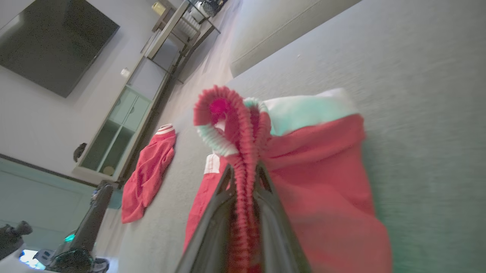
Need to know how long the garment @ (142, 186) is before moving on. Answer in cm.
Answer: It comes to about 26.3 cm.
How far does the camera sit from the garment @ (142, 186), in cm?
Answer: Roughly 43.1 cm.
